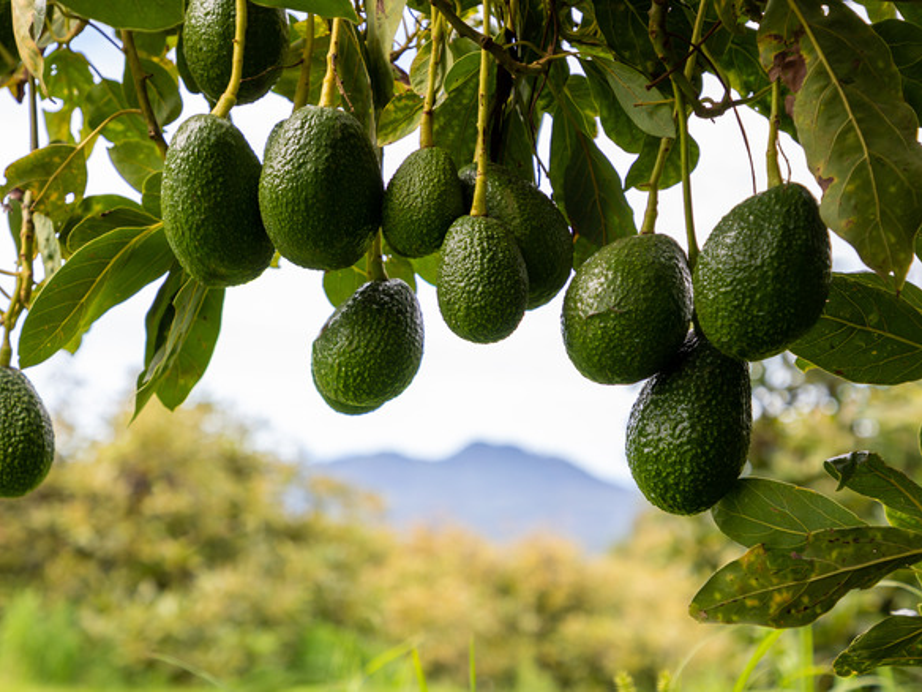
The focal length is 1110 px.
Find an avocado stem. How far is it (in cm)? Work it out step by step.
Location: (431, 84)
Endpoints: (425, 147), (439, 15)
Size in the image = sqrt((439 - 425)^2 + (147 - 15)^2) = 133 px
Physical size ≈ 8.4 cm
Depth = focal length * physical size / size in the image = 1110 * 8.4 / 133 = 70.1 cm
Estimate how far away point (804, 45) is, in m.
0.62
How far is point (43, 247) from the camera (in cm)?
95.0
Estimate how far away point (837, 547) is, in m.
0.71
